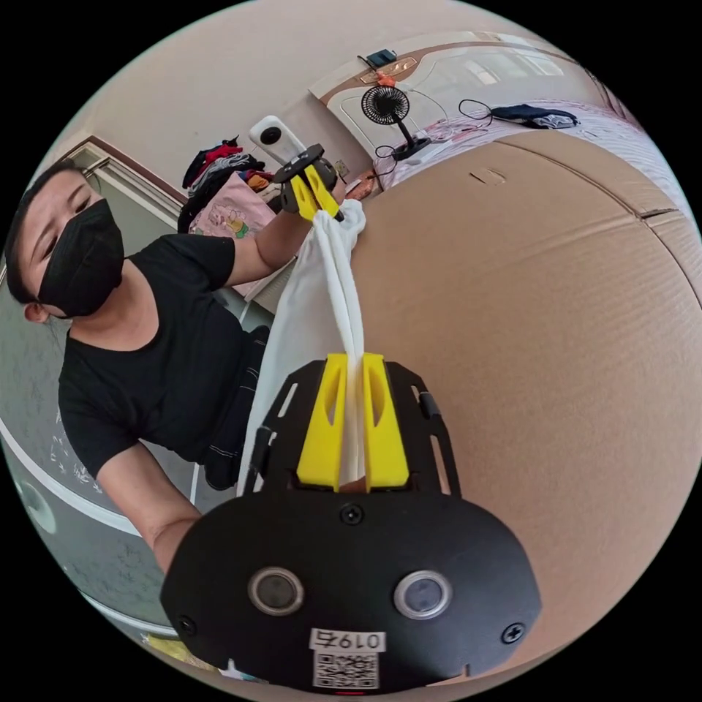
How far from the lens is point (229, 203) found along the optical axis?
3.265ft

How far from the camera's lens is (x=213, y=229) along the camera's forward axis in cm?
112.7
